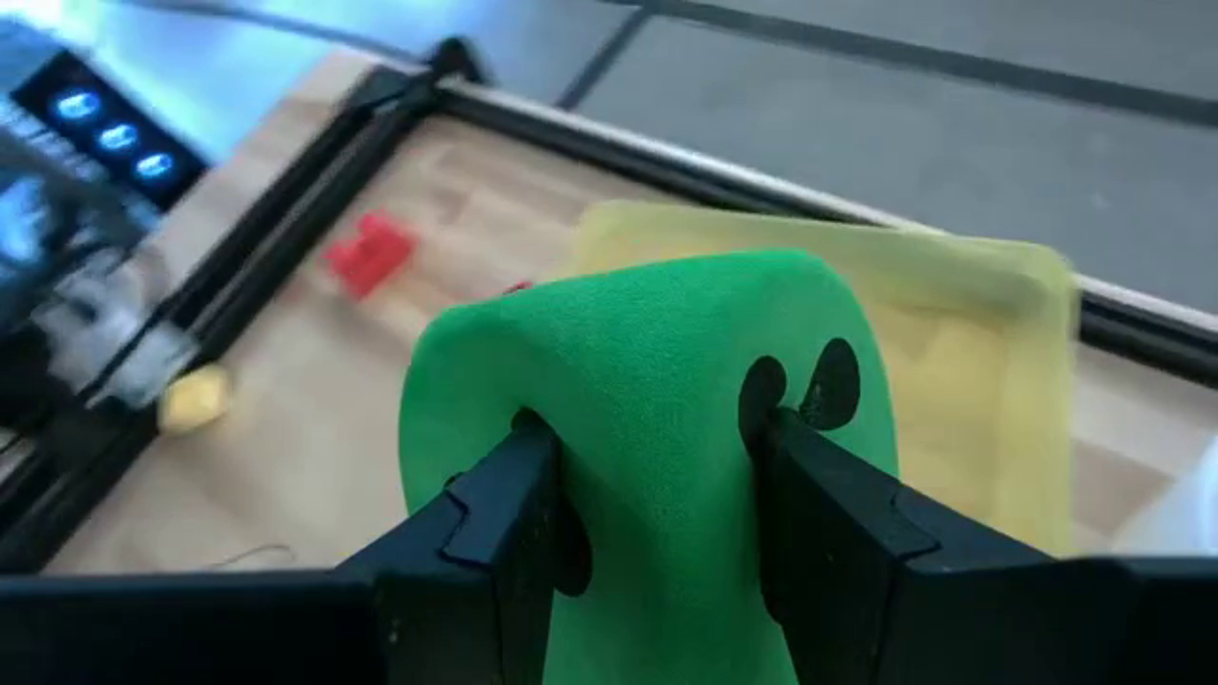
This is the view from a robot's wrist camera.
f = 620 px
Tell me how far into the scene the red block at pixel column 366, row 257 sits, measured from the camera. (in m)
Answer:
0.477 m.
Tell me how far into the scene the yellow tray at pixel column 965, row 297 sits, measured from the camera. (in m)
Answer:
0.345 m.
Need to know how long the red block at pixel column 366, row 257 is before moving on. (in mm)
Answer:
60 mm.
